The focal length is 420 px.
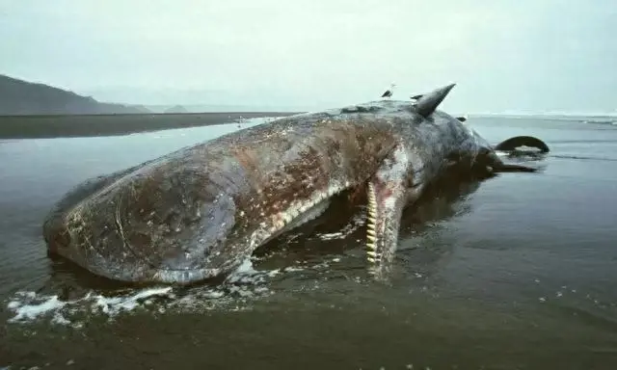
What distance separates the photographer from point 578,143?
15.2 m

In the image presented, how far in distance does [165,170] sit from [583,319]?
335cm

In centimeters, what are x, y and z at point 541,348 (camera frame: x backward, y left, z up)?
(-255, -142, -100)

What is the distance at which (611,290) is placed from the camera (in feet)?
10.7

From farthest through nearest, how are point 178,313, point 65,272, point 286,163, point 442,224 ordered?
point 442,224 > point 286,163 > point 65,272 > point 178,313

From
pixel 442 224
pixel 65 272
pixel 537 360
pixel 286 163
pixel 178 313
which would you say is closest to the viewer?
pixel 537 360

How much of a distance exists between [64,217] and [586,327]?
4.11 m

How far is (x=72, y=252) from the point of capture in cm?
354

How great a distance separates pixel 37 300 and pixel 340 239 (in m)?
2.73

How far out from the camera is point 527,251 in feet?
13.6

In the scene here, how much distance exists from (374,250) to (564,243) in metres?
2.13

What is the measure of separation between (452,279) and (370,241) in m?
0.86

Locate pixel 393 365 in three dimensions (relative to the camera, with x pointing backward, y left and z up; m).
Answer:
(-2.42, -0.49, -1.05)

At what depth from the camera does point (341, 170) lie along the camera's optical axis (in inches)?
184

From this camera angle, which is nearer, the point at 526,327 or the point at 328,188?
the point at 526,327

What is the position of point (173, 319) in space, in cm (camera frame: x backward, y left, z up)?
(-289, 94, -93)

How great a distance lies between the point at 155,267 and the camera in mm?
3246

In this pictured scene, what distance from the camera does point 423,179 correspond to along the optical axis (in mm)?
5469

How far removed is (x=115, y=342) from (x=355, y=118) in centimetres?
372

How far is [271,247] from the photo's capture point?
163 inches

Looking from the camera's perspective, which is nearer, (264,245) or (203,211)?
(203,211)

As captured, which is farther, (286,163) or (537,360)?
(286,163)

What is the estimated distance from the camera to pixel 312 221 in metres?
4.51
